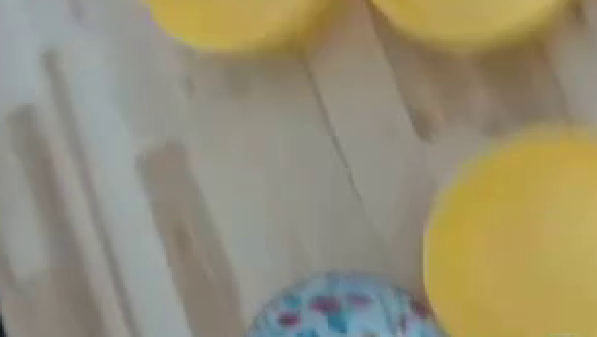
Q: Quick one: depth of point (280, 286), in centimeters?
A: 39 centimeters
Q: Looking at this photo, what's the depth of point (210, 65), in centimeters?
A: 43 centimeters
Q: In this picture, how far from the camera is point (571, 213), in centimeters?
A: 32 centimeters
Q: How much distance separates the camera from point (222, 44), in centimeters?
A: 37 centimeters
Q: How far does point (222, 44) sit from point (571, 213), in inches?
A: 8 inches
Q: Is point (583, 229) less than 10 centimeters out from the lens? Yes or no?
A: no
